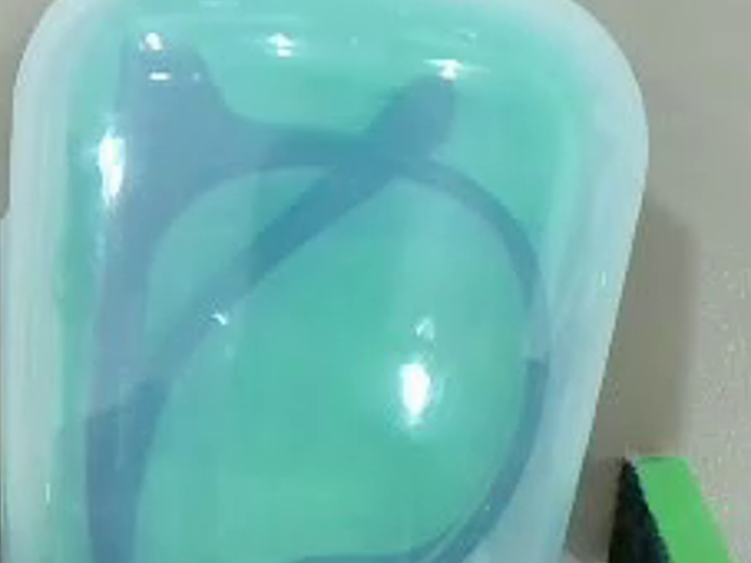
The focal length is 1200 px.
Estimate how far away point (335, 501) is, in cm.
12.1
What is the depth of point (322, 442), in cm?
11.9
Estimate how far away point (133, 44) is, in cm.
11.0
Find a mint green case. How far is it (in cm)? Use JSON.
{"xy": [329, 167], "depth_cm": 11.3}
